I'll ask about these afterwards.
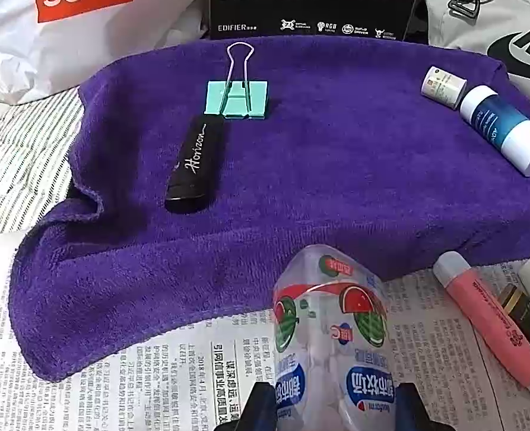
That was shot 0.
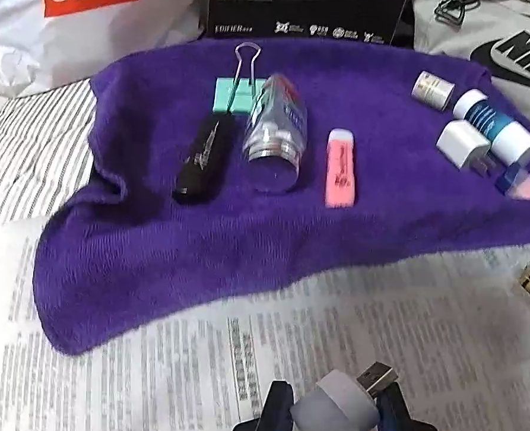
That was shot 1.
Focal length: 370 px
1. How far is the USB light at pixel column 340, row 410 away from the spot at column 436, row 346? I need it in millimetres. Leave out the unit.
90
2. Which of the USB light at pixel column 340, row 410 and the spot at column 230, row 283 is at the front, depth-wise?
USB light at pixel column 340, row 410
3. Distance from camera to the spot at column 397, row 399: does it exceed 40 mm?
yes
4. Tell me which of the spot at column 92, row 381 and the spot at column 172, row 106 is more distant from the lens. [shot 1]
spot at column 172, row 106
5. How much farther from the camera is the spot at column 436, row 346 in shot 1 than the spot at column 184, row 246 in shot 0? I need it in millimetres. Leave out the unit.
21
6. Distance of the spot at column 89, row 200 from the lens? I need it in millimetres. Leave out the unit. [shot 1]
159
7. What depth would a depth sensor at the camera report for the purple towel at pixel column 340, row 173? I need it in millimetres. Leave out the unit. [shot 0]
212
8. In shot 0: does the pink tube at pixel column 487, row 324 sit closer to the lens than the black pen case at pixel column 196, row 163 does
yes
